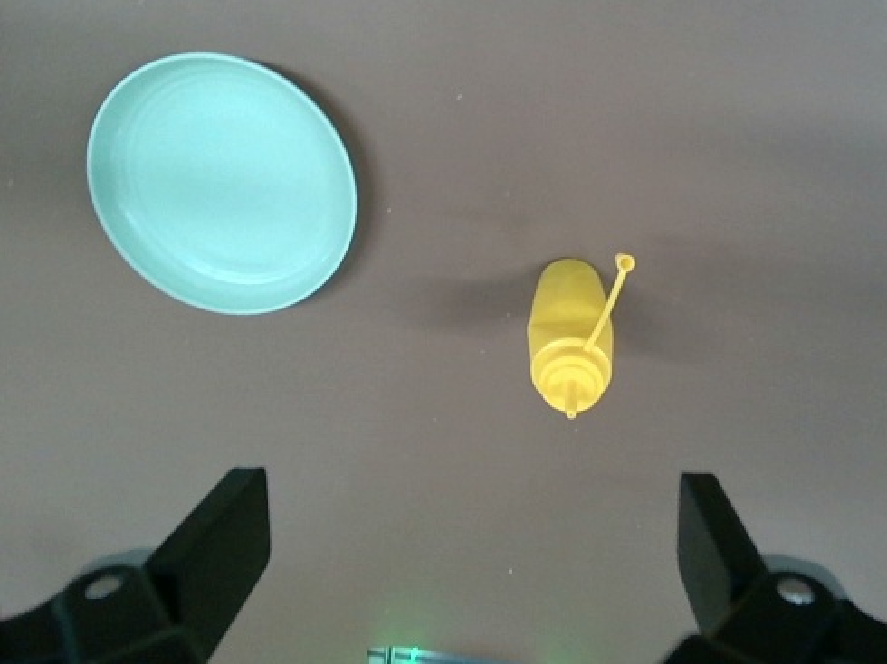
**Fingertips to the mustard bottle at pixel (569, 337), what's the distance? Answer in cm.**
25.0

